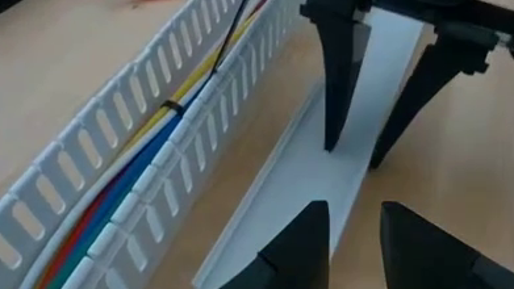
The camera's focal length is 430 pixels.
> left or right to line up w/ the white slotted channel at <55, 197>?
left
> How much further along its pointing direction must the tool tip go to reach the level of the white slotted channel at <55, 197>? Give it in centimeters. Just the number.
7.0
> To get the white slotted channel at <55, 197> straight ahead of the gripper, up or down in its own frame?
down
